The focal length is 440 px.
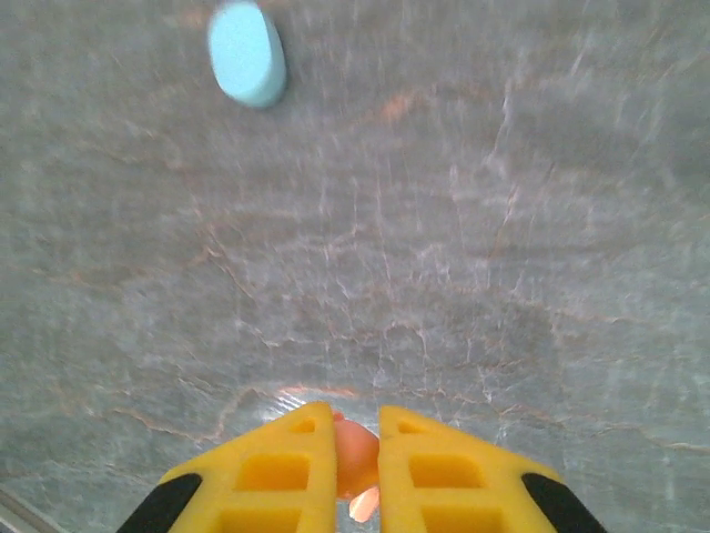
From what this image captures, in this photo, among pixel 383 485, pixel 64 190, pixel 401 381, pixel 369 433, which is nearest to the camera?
pixel 383 485

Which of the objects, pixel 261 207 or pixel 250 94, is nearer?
pixel 250 94

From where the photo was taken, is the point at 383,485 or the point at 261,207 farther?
the point at 261,207

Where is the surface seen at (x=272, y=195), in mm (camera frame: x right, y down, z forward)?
(-55, -42, 275)

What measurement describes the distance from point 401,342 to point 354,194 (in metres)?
0.090

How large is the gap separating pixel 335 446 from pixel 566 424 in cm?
18.5

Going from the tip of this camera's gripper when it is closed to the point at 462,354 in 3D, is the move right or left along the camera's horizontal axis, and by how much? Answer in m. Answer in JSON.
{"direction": "right", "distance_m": 0.055}

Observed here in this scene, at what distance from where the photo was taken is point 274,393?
10.69 inches

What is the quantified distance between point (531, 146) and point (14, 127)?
40.1cm

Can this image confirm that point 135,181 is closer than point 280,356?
No

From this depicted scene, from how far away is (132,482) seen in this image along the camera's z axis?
30.9 cm

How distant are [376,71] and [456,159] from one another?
7.2cm

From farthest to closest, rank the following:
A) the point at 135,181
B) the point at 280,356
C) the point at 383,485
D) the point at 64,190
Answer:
the point at 64,190, the point at 135,181, the point at 280,356, the point at 383,485

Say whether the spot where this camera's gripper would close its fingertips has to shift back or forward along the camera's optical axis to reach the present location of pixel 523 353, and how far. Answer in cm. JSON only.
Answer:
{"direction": "forward", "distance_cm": 13.1}

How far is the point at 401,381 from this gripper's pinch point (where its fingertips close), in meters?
0.157

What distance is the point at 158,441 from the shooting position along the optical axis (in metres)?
0.302

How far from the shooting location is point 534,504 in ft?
0.184

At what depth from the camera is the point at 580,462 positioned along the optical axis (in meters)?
0.214

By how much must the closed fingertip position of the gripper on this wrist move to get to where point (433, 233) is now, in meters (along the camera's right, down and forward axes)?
(0.040, -0.051, 0.147)

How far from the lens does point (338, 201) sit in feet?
0.851

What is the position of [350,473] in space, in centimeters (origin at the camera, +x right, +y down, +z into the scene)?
(-0.2, 4.1, 8.3)

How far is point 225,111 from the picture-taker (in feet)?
0.942

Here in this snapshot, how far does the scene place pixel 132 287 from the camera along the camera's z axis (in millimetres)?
311

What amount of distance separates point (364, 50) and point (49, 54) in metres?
0.269

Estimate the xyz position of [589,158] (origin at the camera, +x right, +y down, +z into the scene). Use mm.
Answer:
(115, -52, 216)

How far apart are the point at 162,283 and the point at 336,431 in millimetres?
257

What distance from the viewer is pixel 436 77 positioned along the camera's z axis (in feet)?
0.793
